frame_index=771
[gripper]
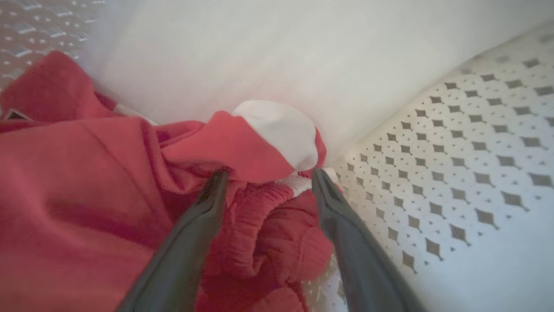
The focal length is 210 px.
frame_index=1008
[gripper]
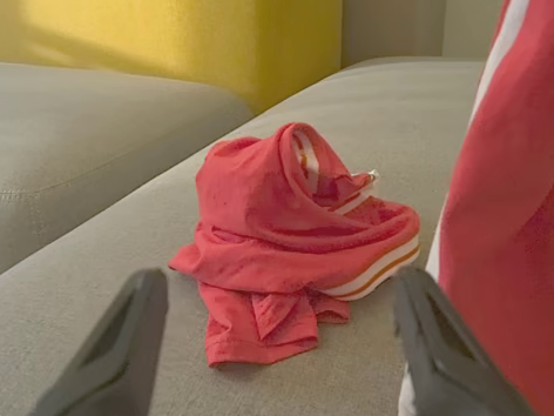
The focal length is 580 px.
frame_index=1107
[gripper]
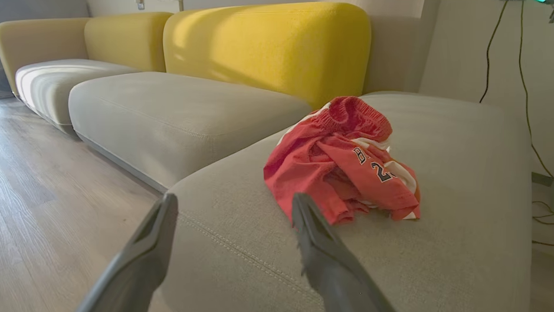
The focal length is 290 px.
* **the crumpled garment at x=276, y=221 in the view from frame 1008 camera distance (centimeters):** 38.0
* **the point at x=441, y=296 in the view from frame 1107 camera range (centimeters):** 32.1
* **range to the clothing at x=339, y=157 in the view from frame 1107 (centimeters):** 38.9
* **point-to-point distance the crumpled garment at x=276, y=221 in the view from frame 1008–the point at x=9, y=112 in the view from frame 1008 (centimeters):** 71.8
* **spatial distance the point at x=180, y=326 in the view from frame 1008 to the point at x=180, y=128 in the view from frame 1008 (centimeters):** 58.8
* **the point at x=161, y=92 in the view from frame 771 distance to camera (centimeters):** 13.0
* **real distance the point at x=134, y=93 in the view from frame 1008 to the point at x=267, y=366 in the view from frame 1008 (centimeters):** 76.3
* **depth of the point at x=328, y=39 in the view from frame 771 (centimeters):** 11.6
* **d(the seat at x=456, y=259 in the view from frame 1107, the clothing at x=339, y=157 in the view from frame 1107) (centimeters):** 18.2
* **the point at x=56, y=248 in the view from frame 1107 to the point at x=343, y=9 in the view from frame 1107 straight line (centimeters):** 124.6
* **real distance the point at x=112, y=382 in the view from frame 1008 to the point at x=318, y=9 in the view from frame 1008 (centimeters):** 113.1
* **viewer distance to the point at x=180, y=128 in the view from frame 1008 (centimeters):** 94.6
